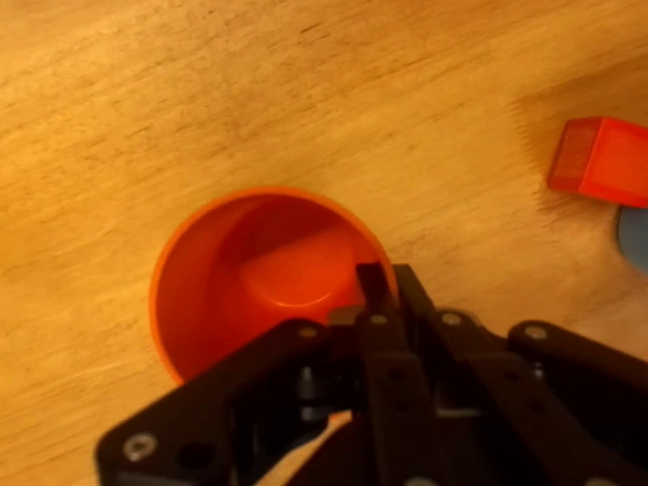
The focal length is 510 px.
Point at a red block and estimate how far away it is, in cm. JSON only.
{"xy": [613, 151], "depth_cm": 23.9}
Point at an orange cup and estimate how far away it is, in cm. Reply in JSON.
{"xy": [262, 256], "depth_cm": 23.4}
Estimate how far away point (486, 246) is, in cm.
27.4
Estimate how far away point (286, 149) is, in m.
0.259
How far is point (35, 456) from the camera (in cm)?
28.3
